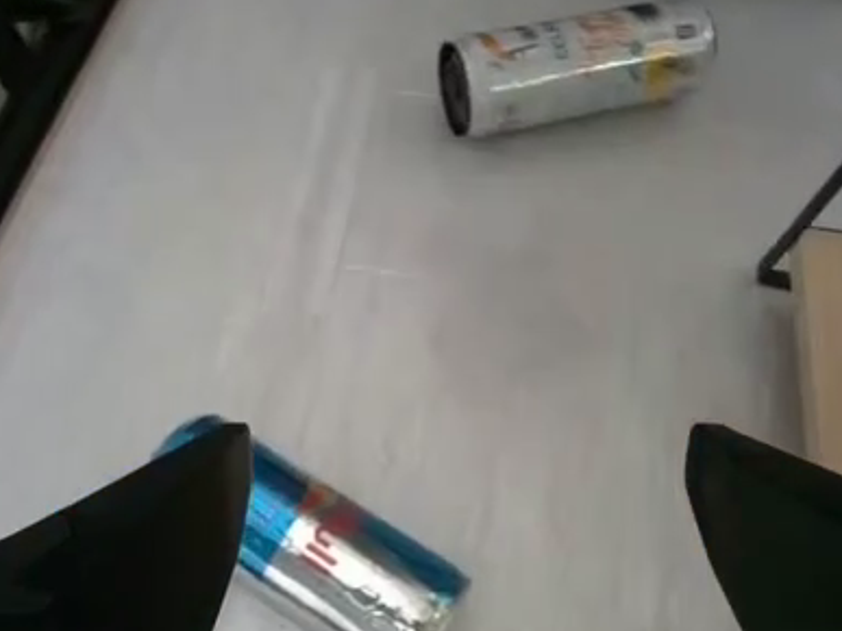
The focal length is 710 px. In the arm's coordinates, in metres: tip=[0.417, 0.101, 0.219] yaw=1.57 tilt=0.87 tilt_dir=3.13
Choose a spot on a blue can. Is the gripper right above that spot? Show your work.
Blue can: at (329, 562)
Spot straight below the gripper: (424, 616)
Gap right in the picture: about -0.036 m
Gap up in the picture: about 0.020 m
Picture right, in the arm's axes = (cos(yaw), sin(yaw)) = (cos(1.57), sin(1.57)) = (0.001, 1.000)
Picture up, in the arm's axes = (-sin(yaw), cos(yaw)) = (-1.000, 0.001)
Move = gap right * picture right + gap up * picture up = -0.036 * (0.001, 1.000) + 0.020 * (-1.000, 0.001) = (-0.020, -0.036) m
Goal = tip + move = (0.417, 0.101) + (-0.020, -0.036) = (0.397, 0.065) m
Distance to move = sqrt((-0.020)^2 + (-0.036)^2) = 0.041 m
Lined up (within 0.02 m)? 0.041 >= 0.02, so no
